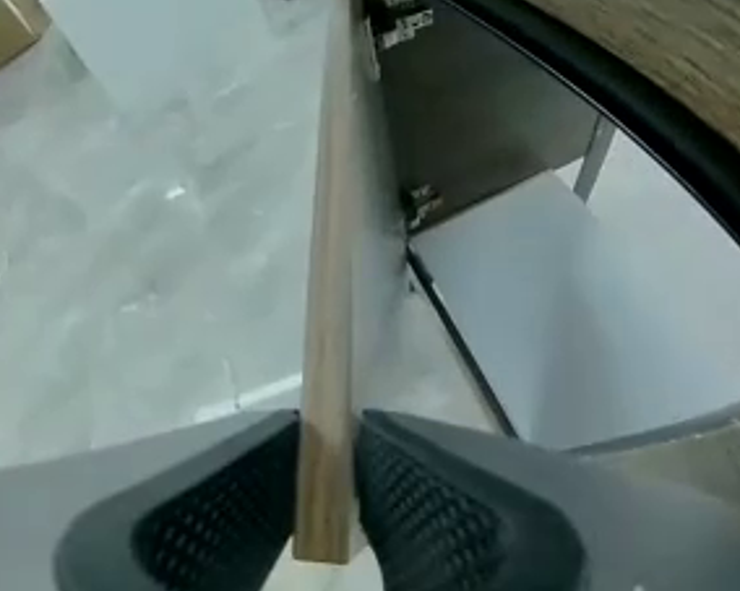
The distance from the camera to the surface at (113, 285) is 98 centimetres.
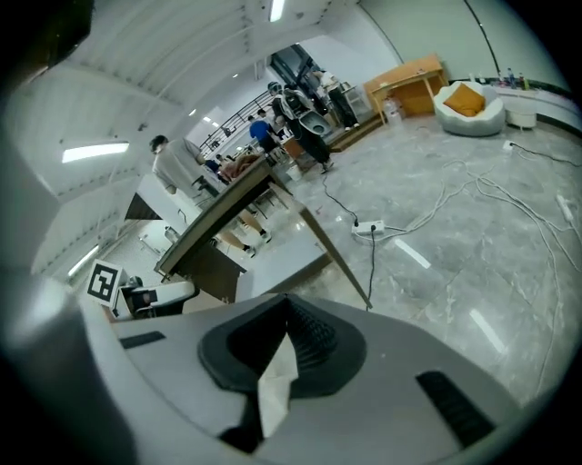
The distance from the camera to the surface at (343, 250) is 92 centimetres.
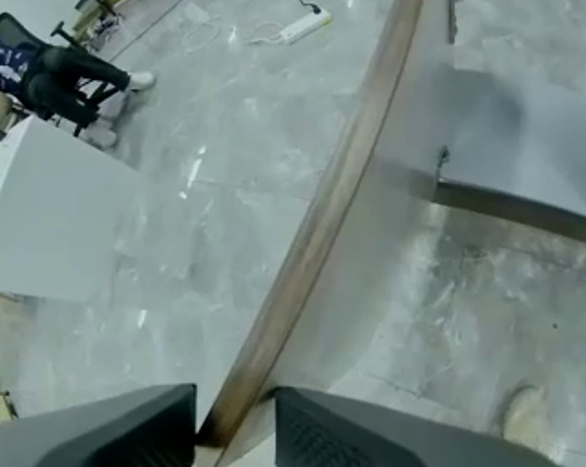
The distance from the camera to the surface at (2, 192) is 72 centimetres.
